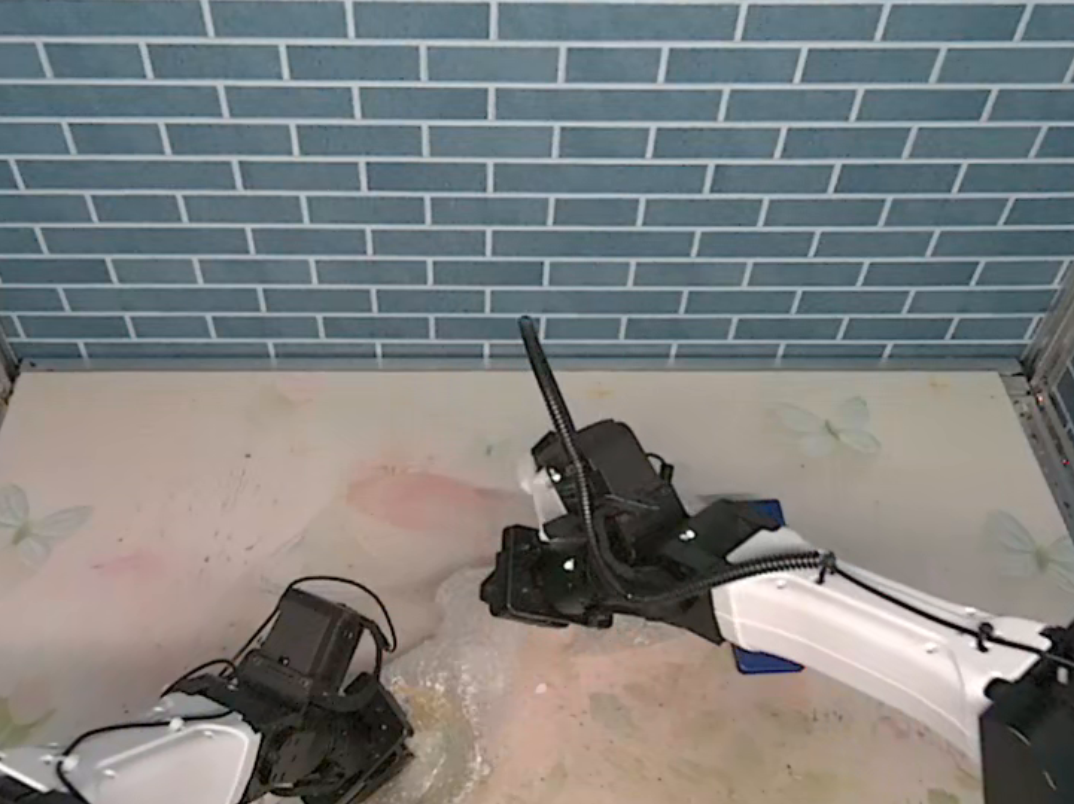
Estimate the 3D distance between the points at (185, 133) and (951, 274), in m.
0.81
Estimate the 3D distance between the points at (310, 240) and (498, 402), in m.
0.27
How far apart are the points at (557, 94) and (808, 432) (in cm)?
45.0
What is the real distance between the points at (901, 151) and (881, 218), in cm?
7.9
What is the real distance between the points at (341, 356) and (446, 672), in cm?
48.4
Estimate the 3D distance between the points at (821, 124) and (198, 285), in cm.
65.8
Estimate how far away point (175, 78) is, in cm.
99.8
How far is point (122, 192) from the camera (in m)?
1.09
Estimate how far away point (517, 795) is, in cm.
92.0
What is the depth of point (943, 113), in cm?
103.1
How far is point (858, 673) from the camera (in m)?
0.58
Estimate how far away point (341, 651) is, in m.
0.77
